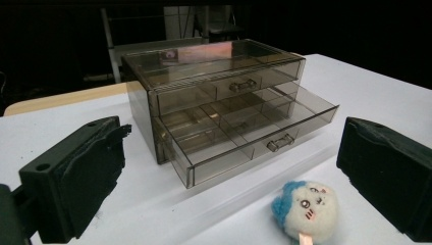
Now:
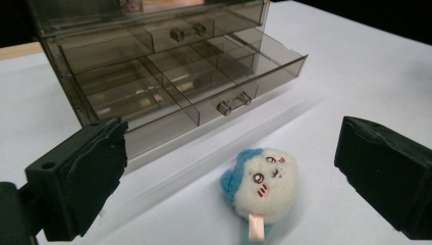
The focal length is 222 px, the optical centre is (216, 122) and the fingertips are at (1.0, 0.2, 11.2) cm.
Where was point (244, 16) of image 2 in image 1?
[284, 73]
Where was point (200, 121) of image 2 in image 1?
[253, 156]
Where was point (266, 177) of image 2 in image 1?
[311, 203]
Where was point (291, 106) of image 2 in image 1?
[326, 148]
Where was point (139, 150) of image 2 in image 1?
[203, 177]
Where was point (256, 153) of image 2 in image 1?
[300, 184]
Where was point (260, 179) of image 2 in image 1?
[307, 204]
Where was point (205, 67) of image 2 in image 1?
[251, 112]
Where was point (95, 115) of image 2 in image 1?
[173, 147]
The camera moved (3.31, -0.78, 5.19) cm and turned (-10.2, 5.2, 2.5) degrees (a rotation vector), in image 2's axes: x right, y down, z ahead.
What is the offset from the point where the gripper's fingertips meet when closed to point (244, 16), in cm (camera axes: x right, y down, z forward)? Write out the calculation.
Match in image 1: (284, 73)
Lens distortion: small
Without the rotation = (284, 73) rotated by (10.2, -5.2, -2.5) degrees = (263, 28)
Shift in x = 263 − 244 = 19 px
Pixels from centre = 263 − 216 = 47 px
Depth = (focal length × move right − pixels from centre × move ahead) ÷ shift = (222 × 3.31 − 47 × 5.19) ÷ 19 = (734.82 − 243.93) ÷ 19 = 490.89 ÷ 19 = 25.8 cm
Right of the camera = (x − centre x) × depth ÷ focal length = (244 − 216) × 25.8 ÷ 222 = 3.3 cm
Down from the camera = (y − centre y) × depth ÷ focal length = (16 − 122) × 25.8 ÷ 222 = -12.3 cm
Offset = (right, down, depth) − fingertips = (3.3, -12.3, 25.8) − (1.0, 0.2, 11.2) = (2.3, -12.5, 14.6) cm
Is that point where the fingertips would close? no
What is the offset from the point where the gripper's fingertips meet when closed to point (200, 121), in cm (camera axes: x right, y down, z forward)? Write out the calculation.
Match in image 1: (253, 156)
Lens distortion: small
Without the rotation = (253, 156) rotated by (10.2, -5.2, -2.5) degrees = (233, 115)
Shift in x = 233 − 200 = 33 px
Pixels from centre = 233 − 216 = 17 px
Depth = (focal length × move right − pixels from centre × move ahead) ÷ shift = (222 × 3.31 − 17 × 5.19) ÷ 33 = (734.82 − 88.23) ÷ 33 = 646.59 ÷ 33 = 19.6 cm
Right of the camera = (x − centre x) × depth ÷ focal length = (200 − 216) × 19.6 ÷ 222 = -1.4 cm
Down from the camera = (y − centre y) × depth ÷ focal length = (121 − 122) × 19.6 ÷ 222 = -0.1 cm
Offset = (right, down, depth) − fingertips = (-1.4, -0.1, 19.6) − (1.0, 0.2, 11.2) = (-2.4, -0.3, 8.4) cm
Is that point where the fingertips would close? no
